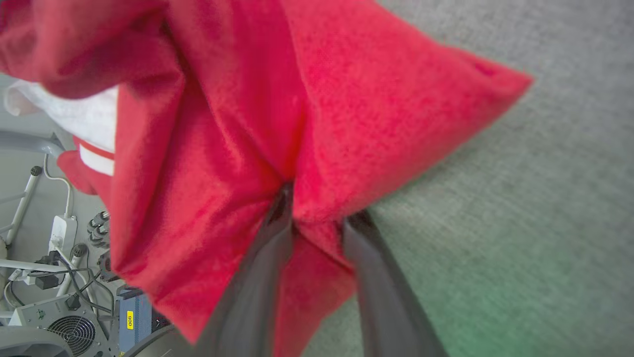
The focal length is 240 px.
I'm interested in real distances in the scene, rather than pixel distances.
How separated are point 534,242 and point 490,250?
0.01 m

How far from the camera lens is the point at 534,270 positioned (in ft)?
0.21

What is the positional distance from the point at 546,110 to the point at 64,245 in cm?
72.4

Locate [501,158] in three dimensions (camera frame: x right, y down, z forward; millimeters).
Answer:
(53, -5, 67)

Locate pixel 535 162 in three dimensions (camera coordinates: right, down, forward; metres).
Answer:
(0.059, -0.003, 0.062)

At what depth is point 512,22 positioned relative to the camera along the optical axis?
62mm

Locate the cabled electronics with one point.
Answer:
(69, 327)

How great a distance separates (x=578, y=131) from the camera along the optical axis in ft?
0.19

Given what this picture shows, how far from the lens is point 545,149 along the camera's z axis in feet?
0.20

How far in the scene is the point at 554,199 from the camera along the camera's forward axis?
0.199 feet

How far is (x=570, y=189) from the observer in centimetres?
5.9

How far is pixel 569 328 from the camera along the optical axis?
0.198 ft

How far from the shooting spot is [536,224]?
0.209ft
